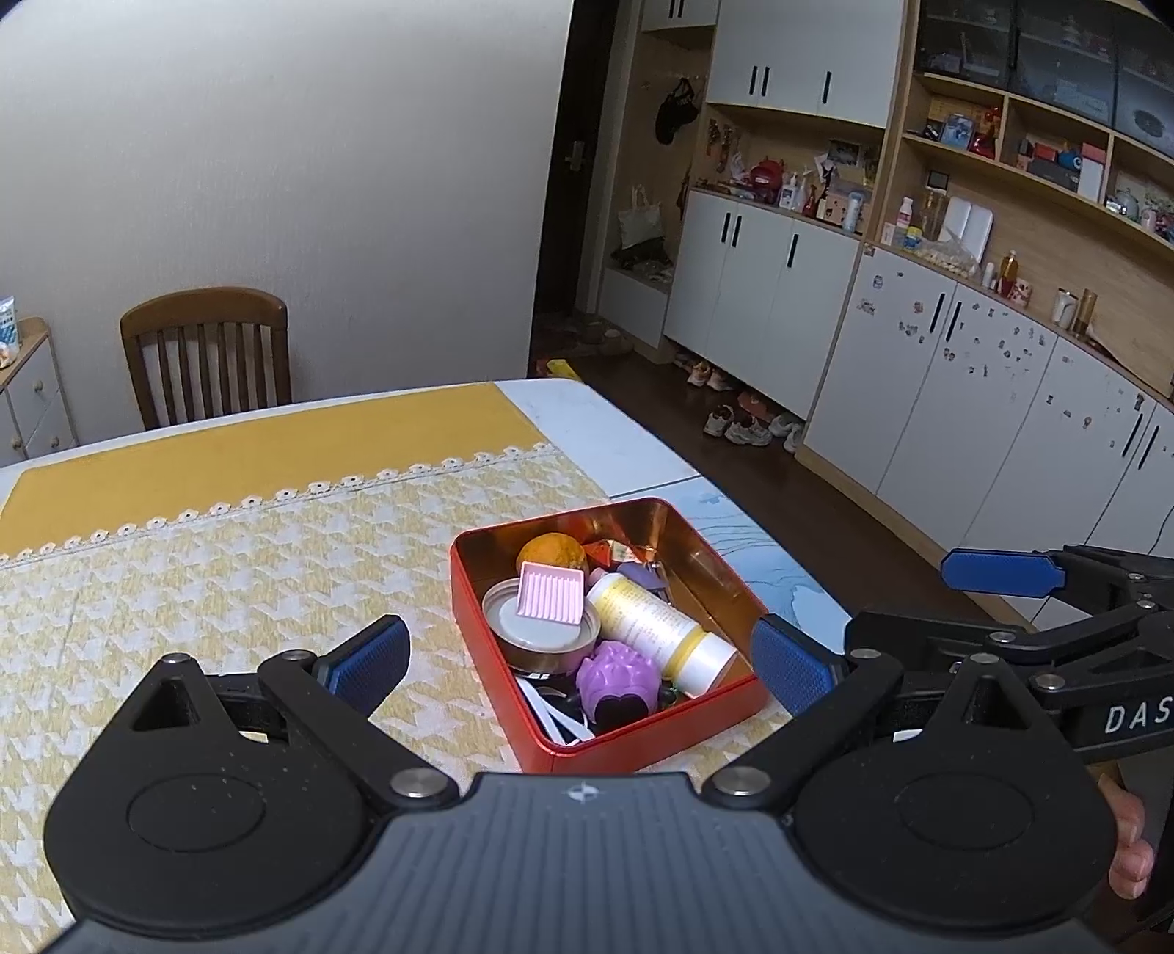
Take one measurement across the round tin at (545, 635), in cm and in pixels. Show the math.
Actual span ≈ 7.1 cm
Opposite edges: (484, 613), (591, 651)
Apparent span = √((591 - 484)² + (651 - 613)²) = 114 px
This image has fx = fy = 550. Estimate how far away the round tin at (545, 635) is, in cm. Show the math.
Distance = focal length · actual span / apparent span = 550 · 7.1 / 114 = 34.3 cm
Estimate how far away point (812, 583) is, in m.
0.48
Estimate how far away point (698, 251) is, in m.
2.44
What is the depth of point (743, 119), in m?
2.17
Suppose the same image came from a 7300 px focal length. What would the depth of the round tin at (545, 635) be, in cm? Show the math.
Distance = focal length · actual span / apparent span = 7300 · 7.1 / 114 = 454.6 cm
